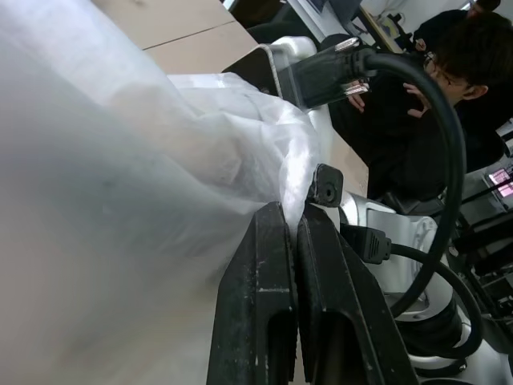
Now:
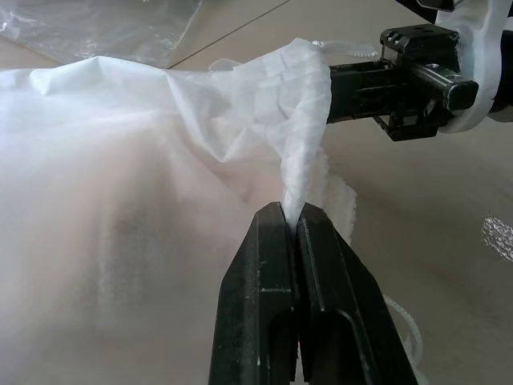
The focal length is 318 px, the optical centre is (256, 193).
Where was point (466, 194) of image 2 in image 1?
hidden
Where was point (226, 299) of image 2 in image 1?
on the gripper
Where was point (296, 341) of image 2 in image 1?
on the gripper
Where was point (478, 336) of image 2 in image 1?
out of view
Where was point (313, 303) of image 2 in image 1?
on the gripper
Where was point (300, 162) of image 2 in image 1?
moved
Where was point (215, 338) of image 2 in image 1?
on the gripper
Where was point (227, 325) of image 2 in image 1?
on the gripper
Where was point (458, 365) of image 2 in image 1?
out of view
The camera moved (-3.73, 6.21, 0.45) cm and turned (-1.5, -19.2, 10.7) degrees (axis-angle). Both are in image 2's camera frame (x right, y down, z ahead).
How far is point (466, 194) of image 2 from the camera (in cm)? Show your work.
Same point in image 1: hidden, so can't triangulate
Depth ≈ 27.3 cm
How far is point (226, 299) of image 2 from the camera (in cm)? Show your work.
Same point in image 1: it moves with the camera, so can't triangulate
Depth ≈ 6.1 cm
